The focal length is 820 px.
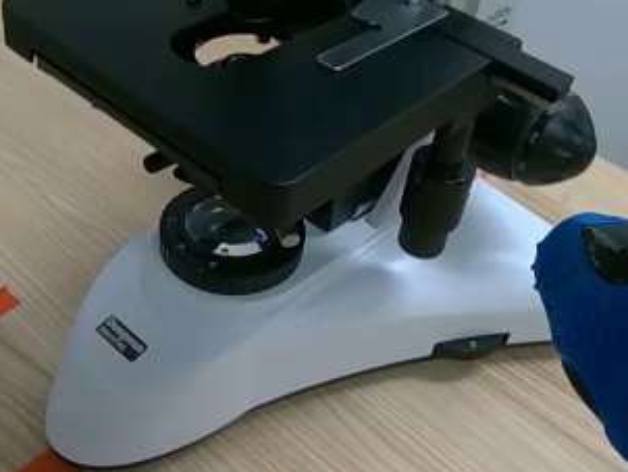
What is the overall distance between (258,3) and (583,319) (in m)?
0.213

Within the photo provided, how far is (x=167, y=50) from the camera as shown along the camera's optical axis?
0.900 ft

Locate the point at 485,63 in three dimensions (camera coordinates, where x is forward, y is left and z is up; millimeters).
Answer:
(291, -61, 62)

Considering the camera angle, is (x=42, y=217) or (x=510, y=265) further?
(x=42, y=217)

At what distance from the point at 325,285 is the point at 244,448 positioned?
3.37 inches

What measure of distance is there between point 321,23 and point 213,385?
0.154 metres

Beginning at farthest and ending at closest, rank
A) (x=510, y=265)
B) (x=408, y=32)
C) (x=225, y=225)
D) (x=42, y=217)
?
(x=42, y=217), (x=510, y=265), (x=225, y=225), (x=408, y=32)

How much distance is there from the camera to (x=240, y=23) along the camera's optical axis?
0.981ft

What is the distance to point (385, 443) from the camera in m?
0.388

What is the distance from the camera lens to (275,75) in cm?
27.1

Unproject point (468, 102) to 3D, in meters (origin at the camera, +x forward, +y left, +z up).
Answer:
(0.294, -0.056, 0.048)

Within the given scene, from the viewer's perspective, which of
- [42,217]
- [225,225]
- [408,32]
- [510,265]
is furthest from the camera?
[42,217]

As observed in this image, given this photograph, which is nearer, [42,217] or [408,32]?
[408,32]

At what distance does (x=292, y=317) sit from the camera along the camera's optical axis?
35.2cm

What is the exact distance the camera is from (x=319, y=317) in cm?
35.8

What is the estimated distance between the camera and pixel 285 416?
15.39 inches

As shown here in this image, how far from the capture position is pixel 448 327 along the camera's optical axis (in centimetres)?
39.2

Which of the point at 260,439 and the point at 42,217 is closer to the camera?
the point at 260,439

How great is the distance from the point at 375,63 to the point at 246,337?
0.129 m

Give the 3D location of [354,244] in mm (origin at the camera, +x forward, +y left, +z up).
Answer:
(373, -18, -4)

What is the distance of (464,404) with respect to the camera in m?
0.410

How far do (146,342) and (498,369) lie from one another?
190 mm

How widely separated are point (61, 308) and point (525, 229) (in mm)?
244
